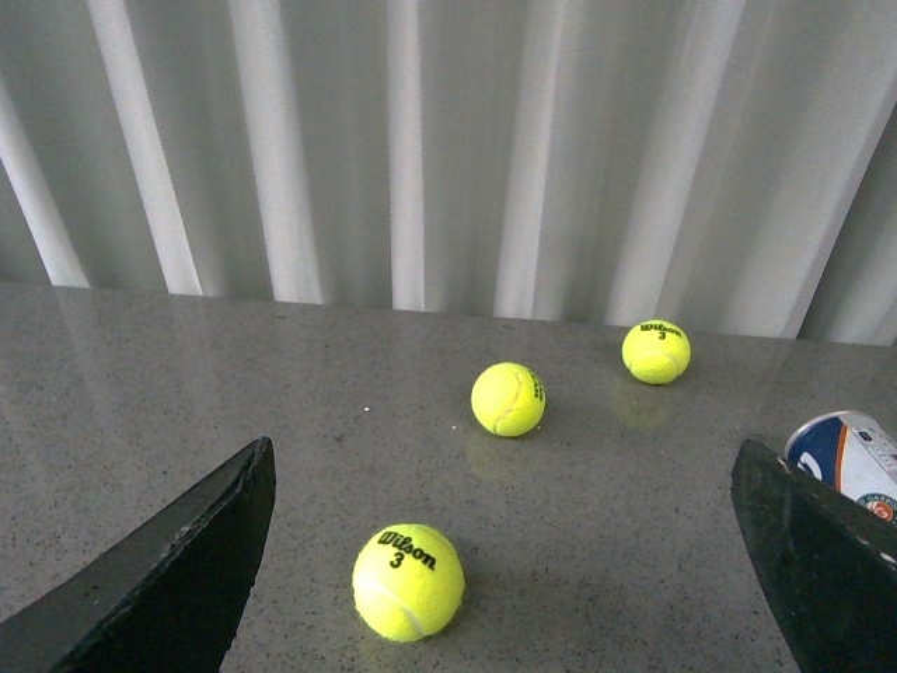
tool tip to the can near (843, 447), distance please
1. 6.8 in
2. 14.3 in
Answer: 2. 14.3 in
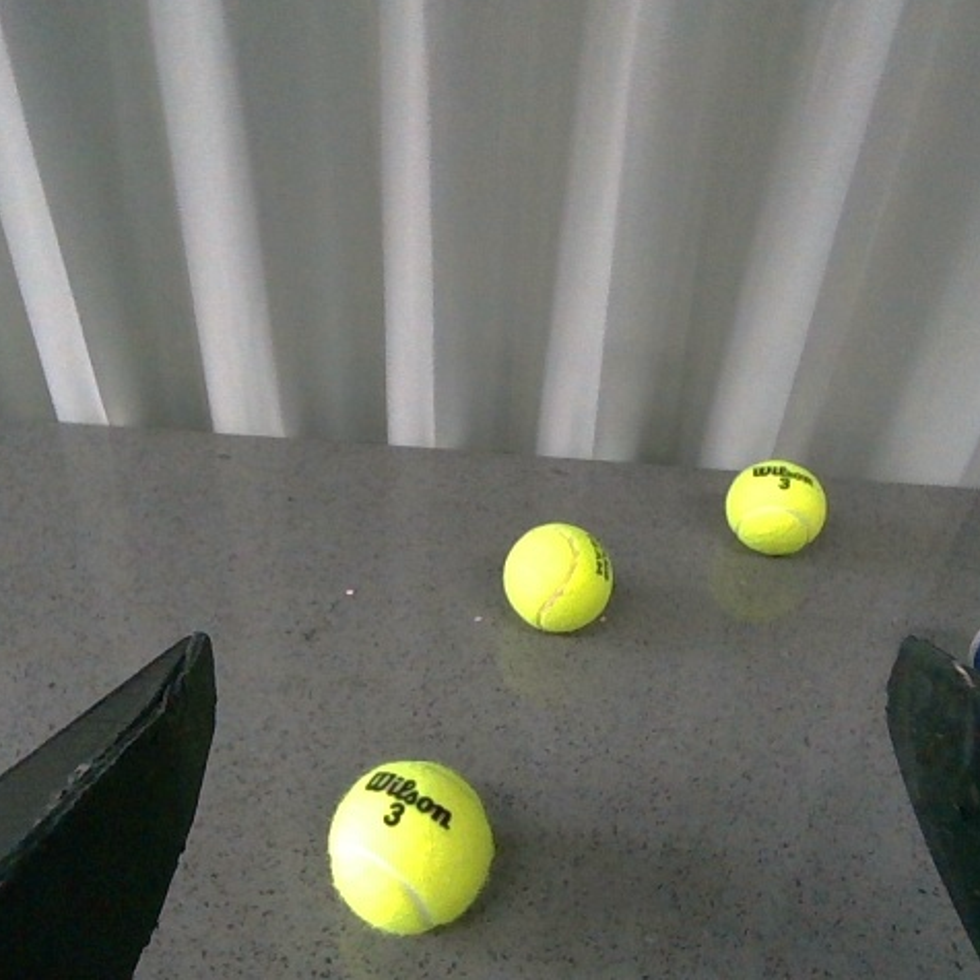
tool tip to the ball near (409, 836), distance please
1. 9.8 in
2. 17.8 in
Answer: 1. 9.8 in
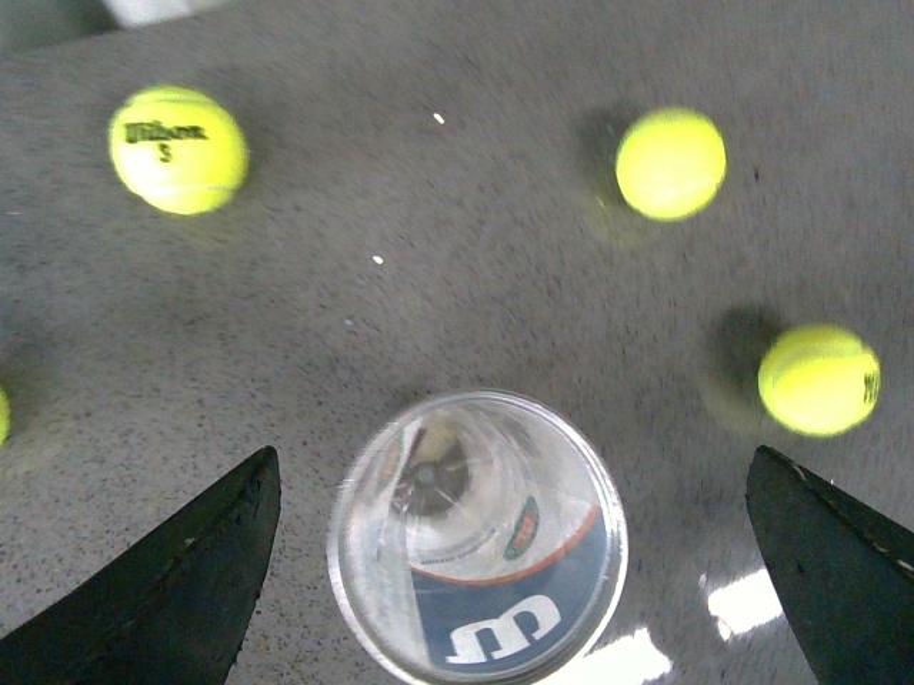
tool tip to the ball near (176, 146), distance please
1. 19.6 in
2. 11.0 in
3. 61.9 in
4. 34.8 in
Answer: 2. 11.0 in
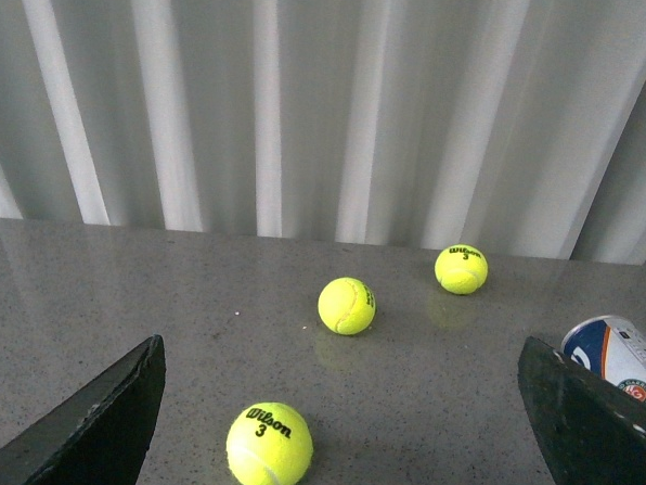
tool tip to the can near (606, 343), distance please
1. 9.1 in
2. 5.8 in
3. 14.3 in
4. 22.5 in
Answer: 3. 14.3 in
